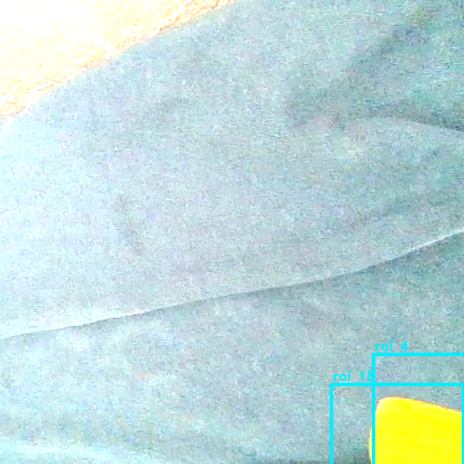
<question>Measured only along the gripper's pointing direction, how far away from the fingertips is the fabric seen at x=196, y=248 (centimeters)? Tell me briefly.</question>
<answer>Looks like 10.3 cm.</answer>
